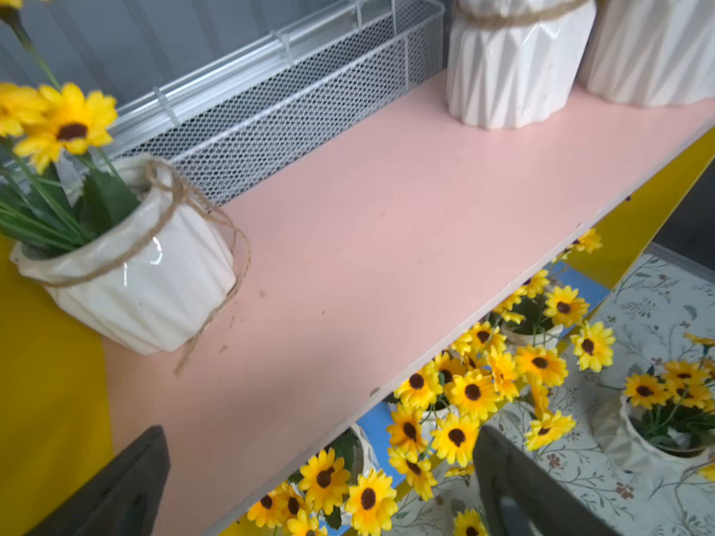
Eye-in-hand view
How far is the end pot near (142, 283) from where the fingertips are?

Around 11.6 centimetres.

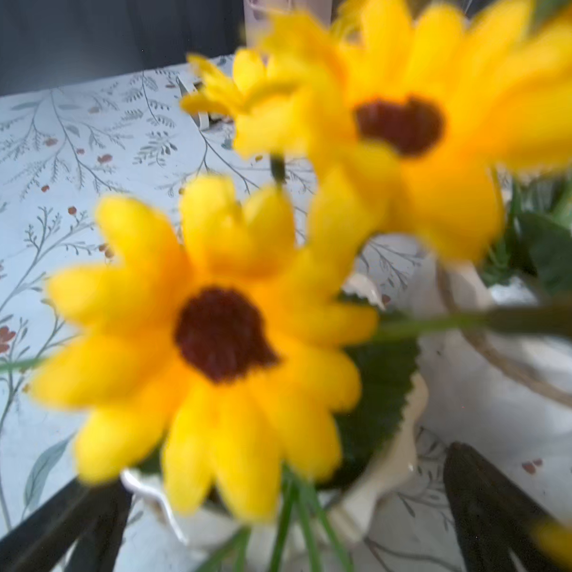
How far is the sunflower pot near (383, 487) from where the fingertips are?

Around 3.1 centimetres.

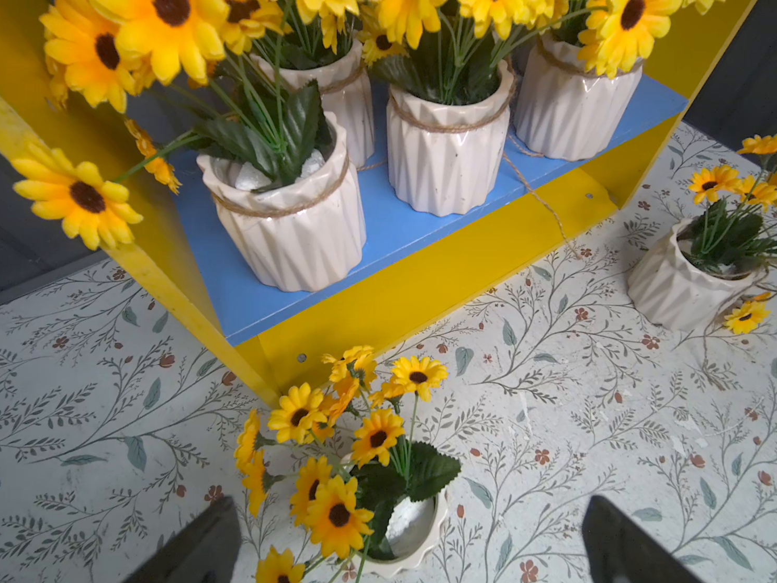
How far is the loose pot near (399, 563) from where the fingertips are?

Around 16.3 centimetres.

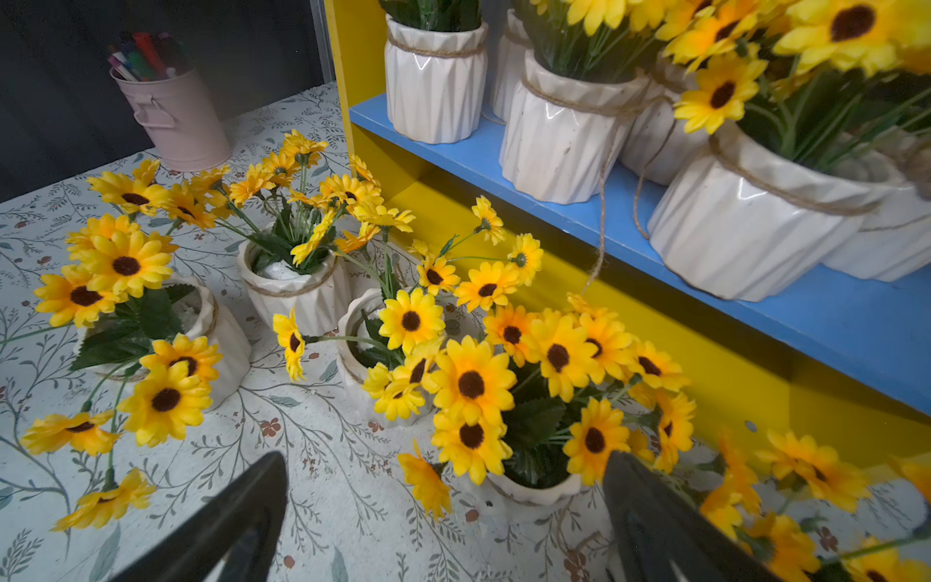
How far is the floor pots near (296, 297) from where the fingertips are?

Around 23.4 centimetres.

